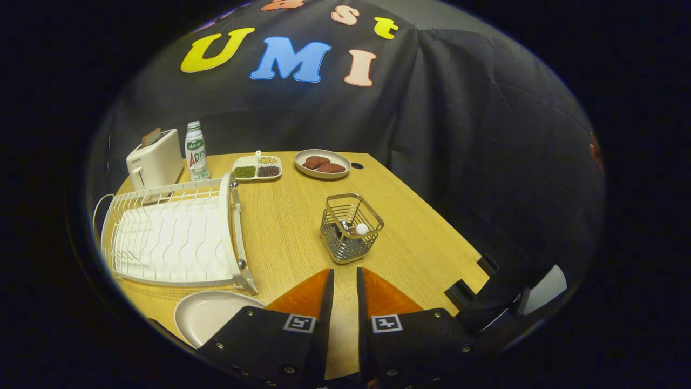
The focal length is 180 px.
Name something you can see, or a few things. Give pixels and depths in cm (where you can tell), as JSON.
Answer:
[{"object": "bottle", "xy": [196, 151]}, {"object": "table", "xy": [291, 232], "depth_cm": 30.4}, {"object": "white toaster", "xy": [155, 160]}, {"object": "white wire dish rack", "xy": [175, 237]}, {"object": "small metal wire basket", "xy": [351, 228]}, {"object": "white plate", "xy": [208, 313]}]

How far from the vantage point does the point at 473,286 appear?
267mm

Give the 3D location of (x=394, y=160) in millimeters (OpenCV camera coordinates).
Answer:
(282, -293, 1049)

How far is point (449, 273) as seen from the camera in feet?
0.96

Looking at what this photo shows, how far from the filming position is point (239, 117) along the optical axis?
1.788 feet

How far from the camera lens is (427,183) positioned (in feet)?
3.11

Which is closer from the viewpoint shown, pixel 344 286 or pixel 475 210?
pixel 344 286

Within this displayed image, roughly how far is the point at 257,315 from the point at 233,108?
78.9 centimetres

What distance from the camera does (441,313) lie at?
64mm

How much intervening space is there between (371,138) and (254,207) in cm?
82.1

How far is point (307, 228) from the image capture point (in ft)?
1.05

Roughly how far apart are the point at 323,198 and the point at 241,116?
56.5cm

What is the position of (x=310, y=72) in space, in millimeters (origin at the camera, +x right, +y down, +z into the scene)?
(-178, -669, 576)

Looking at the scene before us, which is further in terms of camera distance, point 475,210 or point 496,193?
point 475,210

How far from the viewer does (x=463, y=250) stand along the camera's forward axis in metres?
0.36

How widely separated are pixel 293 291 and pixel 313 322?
4.2 centimetres

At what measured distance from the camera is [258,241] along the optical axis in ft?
0.87

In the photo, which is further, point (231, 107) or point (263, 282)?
point (231, 107)
